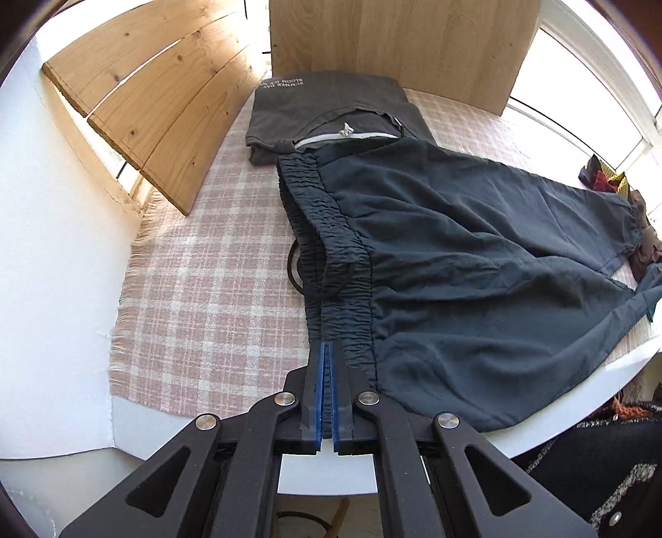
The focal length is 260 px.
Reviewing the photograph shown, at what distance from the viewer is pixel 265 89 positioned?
0.340 m

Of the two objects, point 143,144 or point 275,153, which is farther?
point 275,153

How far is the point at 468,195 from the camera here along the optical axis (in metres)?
0.272

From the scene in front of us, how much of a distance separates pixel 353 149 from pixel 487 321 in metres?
0.252

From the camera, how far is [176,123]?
9.13 inches

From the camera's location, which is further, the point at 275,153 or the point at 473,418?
the point at 275,153

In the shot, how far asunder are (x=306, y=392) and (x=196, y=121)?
36.6 cm

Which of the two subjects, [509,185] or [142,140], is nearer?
[142,140]

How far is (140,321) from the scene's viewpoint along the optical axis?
0.765ft

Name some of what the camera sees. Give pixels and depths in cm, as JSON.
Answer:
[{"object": "elastic waistband", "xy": [343, 298], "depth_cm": 22.9}, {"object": "folded dark grey garment", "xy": [331, 108], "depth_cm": 32.4}]

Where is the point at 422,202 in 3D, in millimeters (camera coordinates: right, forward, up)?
(106, 259, 87)

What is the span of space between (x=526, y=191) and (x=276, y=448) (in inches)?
17.92

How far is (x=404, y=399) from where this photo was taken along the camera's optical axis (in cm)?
19.8

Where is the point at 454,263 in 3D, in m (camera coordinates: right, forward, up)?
(0.128, 0.233, 0.017)

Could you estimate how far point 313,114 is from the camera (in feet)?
1.052

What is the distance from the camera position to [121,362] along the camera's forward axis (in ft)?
0.705

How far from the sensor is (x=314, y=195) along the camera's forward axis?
25.5 cm

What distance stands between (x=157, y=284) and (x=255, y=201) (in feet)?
0.504
